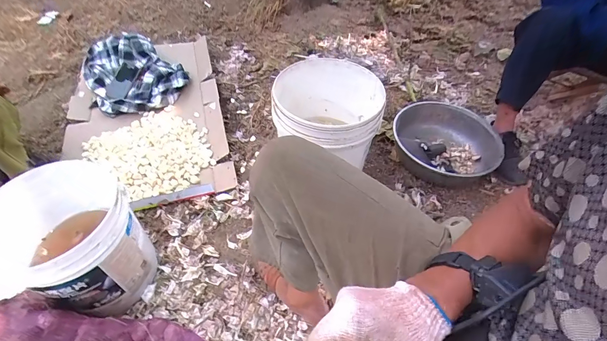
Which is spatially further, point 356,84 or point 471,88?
point 471,88

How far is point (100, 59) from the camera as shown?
137.5cm

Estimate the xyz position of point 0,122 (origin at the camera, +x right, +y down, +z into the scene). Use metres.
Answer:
(-0.831, -0.131, 0.890)

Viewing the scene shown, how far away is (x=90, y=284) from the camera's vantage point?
26.79 inches

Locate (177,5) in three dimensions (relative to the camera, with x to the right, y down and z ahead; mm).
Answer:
(-826, -1083, 2132)

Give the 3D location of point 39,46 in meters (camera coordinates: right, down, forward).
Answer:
(-1.416, -0.667, 1.740)

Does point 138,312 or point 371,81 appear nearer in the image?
point 138,312

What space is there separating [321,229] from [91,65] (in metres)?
1.397

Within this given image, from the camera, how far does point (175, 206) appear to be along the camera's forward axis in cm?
103.4

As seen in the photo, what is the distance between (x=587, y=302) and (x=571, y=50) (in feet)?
3.744

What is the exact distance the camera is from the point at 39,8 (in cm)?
203.9

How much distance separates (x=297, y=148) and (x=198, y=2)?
2.188 metres

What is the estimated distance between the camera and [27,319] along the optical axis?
25.24 inches

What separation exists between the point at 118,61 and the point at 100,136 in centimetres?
38.0

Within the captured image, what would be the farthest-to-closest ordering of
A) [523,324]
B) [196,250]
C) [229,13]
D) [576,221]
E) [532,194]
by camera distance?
1. [229,13]
2. [196,250]
3. [532,194]
4. [523,324]
5. [576,221]

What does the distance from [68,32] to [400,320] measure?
2.298 meters

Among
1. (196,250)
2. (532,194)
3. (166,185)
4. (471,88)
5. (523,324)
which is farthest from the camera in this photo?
(471,88)

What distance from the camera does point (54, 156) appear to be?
3.866 ft

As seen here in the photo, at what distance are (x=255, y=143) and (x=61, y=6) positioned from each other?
1.824 meters

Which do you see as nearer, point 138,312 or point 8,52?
point 138,312

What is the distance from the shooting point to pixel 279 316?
31.92 inches

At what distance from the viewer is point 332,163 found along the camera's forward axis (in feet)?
1.545

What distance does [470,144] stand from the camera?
125.8cm
